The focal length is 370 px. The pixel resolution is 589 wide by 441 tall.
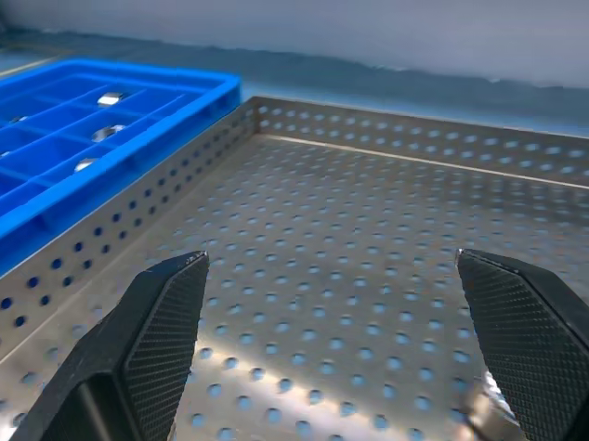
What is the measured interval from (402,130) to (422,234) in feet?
0.412

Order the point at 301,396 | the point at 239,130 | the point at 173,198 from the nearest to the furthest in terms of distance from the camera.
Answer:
the point at 301,396, the point at 173,198, the point at 239,130

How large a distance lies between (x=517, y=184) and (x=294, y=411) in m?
0.281

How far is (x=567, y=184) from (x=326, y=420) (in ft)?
0.993

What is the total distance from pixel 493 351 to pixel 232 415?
5.45 inches

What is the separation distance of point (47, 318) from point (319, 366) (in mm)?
174

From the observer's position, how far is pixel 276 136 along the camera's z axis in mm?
414

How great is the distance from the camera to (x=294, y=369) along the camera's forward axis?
19.9 centimetres

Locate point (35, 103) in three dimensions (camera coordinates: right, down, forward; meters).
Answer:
(-0.319, -0.145, 0.445)

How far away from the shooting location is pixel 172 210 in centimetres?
31.7

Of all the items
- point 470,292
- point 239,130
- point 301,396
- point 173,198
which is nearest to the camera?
point 470,292

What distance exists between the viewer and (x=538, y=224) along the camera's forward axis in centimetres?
28.7

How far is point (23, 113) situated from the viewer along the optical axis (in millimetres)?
435

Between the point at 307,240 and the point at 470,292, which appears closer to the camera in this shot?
the point at 470,292

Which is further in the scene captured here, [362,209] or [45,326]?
[362,209]

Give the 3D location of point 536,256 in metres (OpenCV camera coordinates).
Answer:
(0.171, 0.026, 0.260)

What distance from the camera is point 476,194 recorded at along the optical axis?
322 millimetres

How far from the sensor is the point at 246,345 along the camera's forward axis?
211 millimetres

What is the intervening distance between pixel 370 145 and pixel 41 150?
31.2 cm

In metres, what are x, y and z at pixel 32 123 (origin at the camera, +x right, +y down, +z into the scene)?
(-0.267, -0.100, 0.368)

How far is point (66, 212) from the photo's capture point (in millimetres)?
235

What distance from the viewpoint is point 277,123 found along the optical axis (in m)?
0.405
